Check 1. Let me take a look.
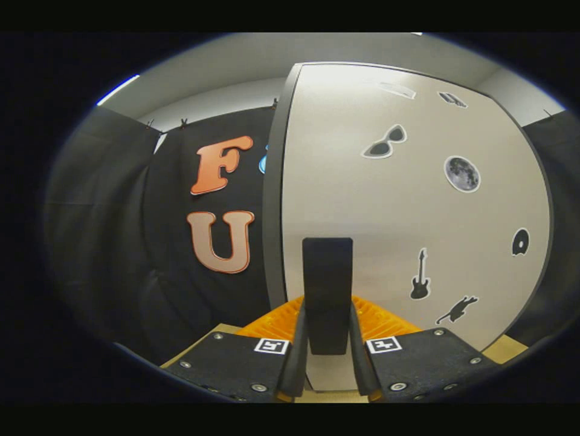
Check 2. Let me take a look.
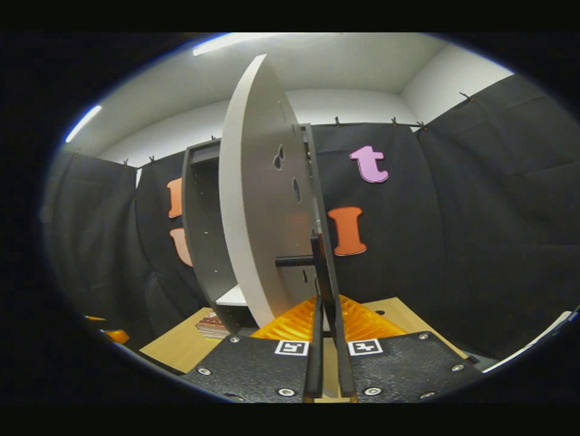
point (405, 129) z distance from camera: 105.3 centimetres
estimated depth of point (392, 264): 97.5 centimetres
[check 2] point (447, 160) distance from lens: 84.0 centimetres
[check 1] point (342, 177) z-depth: 17.8 centimetres
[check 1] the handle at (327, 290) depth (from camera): 12.4 centimetres
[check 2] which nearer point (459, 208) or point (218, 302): point (218, 302)
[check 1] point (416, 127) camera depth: 16.1 centimetres
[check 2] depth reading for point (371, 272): 99.4 centimetres
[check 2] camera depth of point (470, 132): 62.4 centimetres
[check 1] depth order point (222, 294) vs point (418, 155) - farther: point (222, 294)
